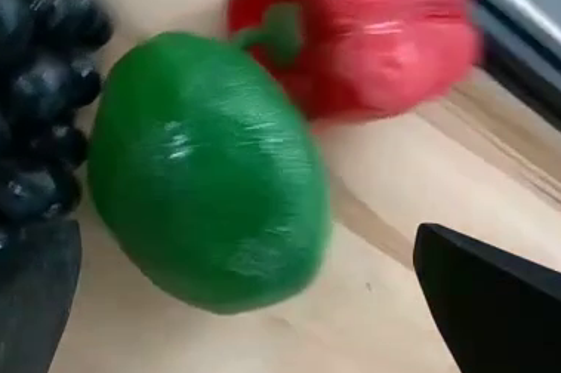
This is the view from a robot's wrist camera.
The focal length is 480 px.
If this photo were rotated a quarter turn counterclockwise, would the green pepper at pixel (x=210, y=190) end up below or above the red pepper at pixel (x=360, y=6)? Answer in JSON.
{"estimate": "below"}
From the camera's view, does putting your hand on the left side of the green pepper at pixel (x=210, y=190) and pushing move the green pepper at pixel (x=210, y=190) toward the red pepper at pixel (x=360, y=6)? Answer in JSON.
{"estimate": "yes"}
